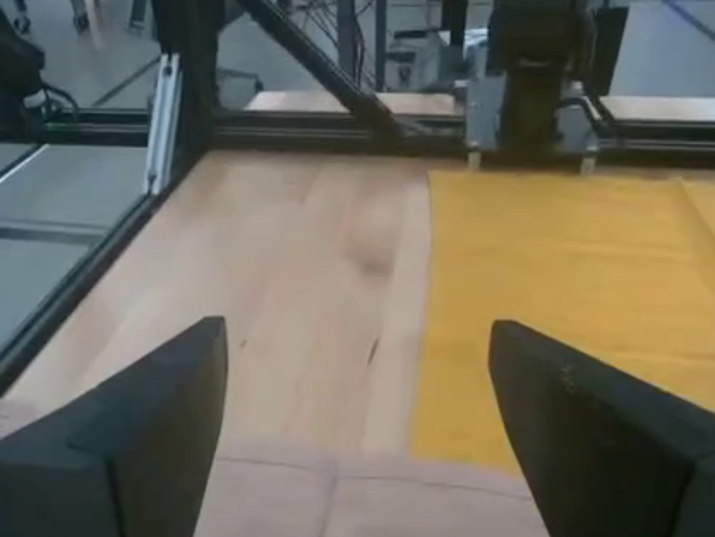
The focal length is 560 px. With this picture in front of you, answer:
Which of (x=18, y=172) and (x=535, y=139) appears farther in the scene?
(x=18, y=172)

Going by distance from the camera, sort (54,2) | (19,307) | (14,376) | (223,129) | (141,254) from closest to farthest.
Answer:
(14,376)
(19,307)
(141,254)
(223,129)
(54,2)

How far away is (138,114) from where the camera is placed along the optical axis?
657 millimetres

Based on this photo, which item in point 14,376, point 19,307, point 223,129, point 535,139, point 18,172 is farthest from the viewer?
point 18,172

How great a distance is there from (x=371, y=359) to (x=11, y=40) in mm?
550

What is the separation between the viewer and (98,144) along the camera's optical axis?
633 millimetres

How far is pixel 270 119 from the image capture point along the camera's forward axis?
62.9 cm

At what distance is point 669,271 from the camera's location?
1.395 ft

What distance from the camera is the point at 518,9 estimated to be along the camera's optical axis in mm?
507

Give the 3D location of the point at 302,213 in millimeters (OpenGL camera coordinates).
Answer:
(-51, 50, -506)

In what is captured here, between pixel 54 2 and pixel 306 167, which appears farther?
pixel 54 2

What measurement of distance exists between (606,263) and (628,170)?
15.9 cm

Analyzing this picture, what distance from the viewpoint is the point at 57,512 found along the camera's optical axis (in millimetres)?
45

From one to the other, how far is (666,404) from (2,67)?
2.367ft

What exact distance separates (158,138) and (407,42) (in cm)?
294.0

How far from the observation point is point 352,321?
39.0 cm

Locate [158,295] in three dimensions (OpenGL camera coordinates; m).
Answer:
(-0.153, -0.021, -0.416)

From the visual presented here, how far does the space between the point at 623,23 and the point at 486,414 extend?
88.68 inches

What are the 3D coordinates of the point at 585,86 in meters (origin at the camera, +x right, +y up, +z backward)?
(0.230, 0.185, -0.584)

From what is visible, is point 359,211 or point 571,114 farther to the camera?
point 571,114

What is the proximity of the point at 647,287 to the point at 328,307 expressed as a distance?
0.742ft

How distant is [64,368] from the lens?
35.5 cm

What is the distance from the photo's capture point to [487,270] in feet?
1.419
